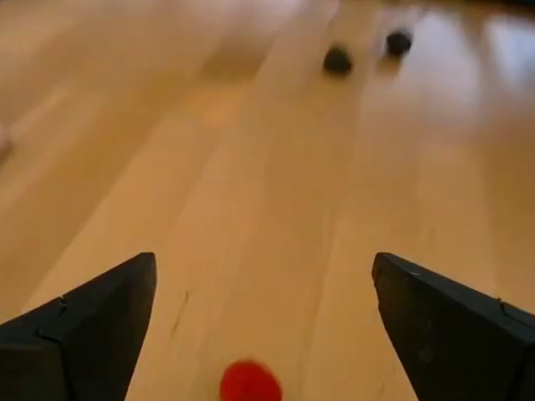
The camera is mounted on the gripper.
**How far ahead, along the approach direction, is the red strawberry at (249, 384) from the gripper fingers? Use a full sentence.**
Counting only the direction the gripper points, the red strawberry at (249, 384) is ahead of the jaw tips by 3.6 cm.

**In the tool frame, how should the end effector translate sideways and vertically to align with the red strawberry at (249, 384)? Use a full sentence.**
The sideways and vertical offset from the gripper's axis to the red strawberry at (249, 384) is 0.2 cm right and 8.1 cm down.

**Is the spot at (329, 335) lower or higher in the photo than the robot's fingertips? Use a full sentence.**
In the photo, the spot at (329, 335) appears lower than the robot's fingertips.

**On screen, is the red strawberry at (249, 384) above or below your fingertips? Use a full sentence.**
In the shot, the red strawberry at (249, 384) is below the fingertips.

